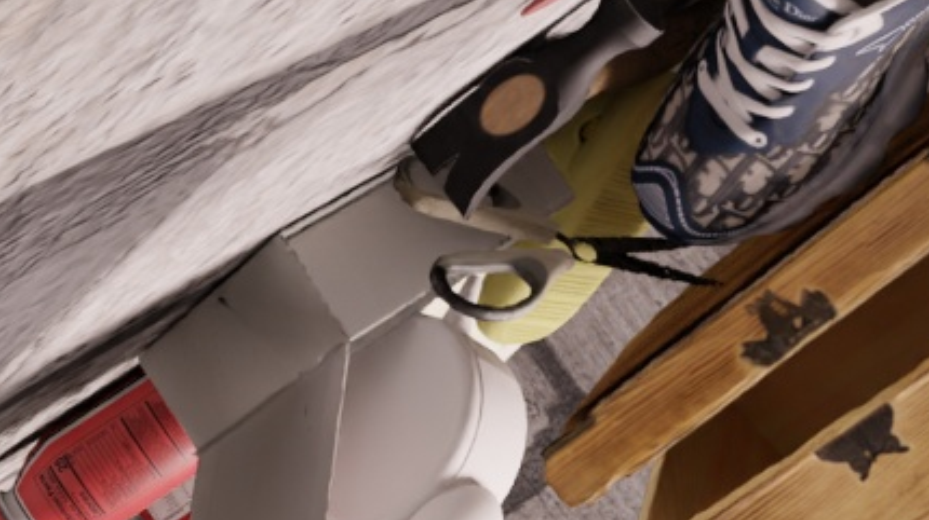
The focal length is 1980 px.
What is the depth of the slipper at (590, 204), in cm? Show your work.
Edges: (636, 82), (512, 352)
True size across the line of sight ≈ 16.8 cm
Size in pixels = √((636 − 512)² + (352 − 82)²) = 297 px
Depth = focal length × true size ÷ size in pixels = 1980 × 16.8 ÷ 297 = 112.0 cm
